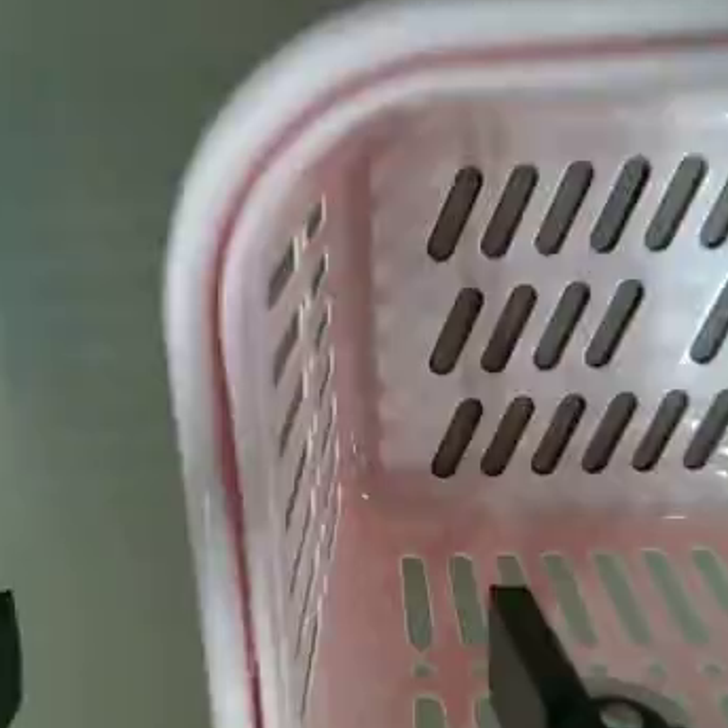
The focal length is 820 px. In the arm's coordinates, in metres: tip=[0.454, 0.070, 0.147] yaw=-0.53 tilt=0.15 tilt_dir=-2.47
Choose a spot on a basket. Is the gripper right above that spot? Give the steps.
Basket: pixel (572, 293)
Going straight down, the gripper lands at: (260, 595)
Error right in the picture ≈ 0.094 m
Error up in the picture ≈ 0.024 m
Picture right, in the arm's axes = (cos(yaw), sin(yaw)) = (cos(-0.53), sin(-0.53)) = (0.863, -0.506)
Picture up, in the arm's axes = (-sin(yaw), cos(yaw)) = (0.506, 0.863)
Move = error right × picture right + error up × picture up = 0.094 × (0.863, -0.506) + 0.024 × (0.506, 0.863) = (0.093, -0.027) m
New position = tip + move = (0.454, 0.070) + (0.093, -0.027) = (0.547, 0.043) m
Distance to move = √(0.093² + (-0.027)²) = 0.097 m
Lined up (within 0.02 m)? 0.097 ≥ 0.02, so no
